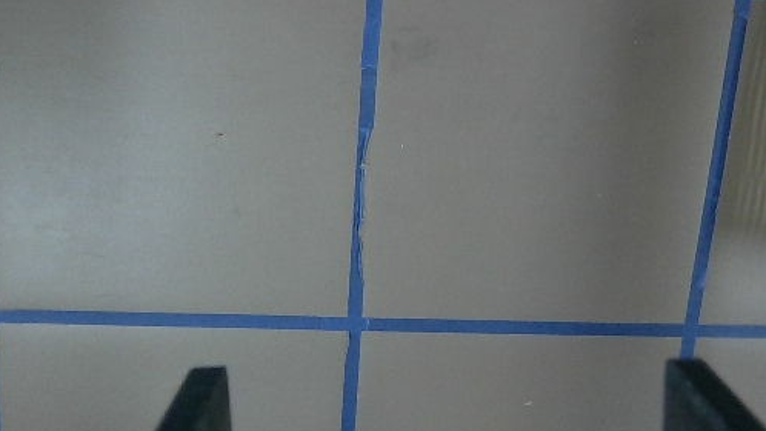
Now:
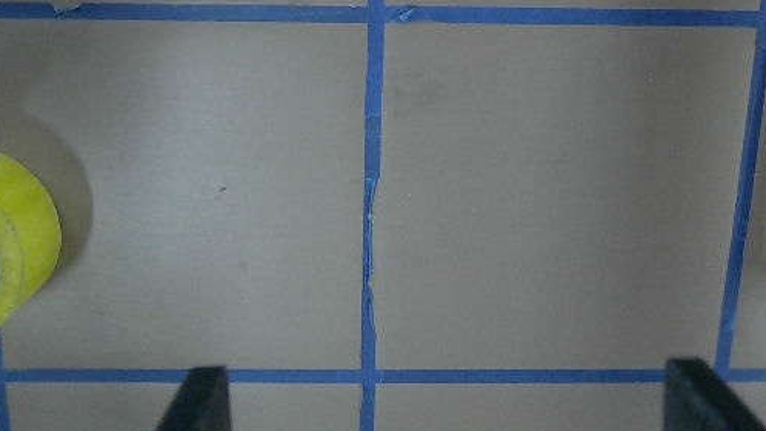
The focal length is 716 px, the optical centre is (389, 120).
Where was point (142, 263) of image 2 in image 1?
[136, 206]
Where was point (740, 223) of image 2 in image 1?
[714, 184]
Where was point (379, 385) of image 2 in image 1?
[365, 333]
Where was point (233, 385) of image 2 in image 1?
[221, 330]
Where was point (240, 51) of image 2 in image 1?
out of view
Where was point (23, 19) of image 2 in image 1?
out of view
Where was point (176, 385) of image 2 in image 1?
[165, 329]
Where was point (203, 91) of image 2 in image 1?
[204, 37]
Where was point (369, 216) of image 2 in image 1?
[362, 166]
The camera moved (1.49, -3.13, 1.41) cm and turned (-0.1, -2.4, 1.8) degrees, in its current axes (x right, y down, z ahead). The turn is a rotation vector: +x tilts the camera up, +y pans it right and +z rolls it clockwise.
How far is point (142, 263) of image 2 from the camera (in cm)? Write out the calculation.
Match in image 1: (136, 206)
Lens distortion: small
Without the rotation = (136, 206) rotated by (0.1, 2.4, -1.8) degrees = (172, 211)
Parallax in y = 211 - 263 = -52 px
Pixels from centre = 211 - 120 = 91 px
Depth = (focal length * move down - pixels from centre * move ahead) / parallax = (716 * (-3.13) - 91 * 1.41) / (-52) = (-2241.08 - 128.31) / (-52) = -2369.39 / (-52) = 45.6 cm
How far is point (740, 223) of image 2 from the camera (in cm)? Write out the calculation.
Match in image 1: (714, 184)
Lens distortion: small
Without the rotation = (714, 184) rotated by (0.1, 2.4, -1.8) degrees = (753, 173)
Parallax in y = 173 - 223 = -50 px
Pixels from centre = 173 - 120 = 53 px
Depth = (focal length * move down - pixels from centre * move ahead) / parallax = (716 * (-3.13) - 53 * 1.41) / (-50) = (-2241.08 - 74.73) / (-50) = -2315.81 / (-50) = 46.3 cm
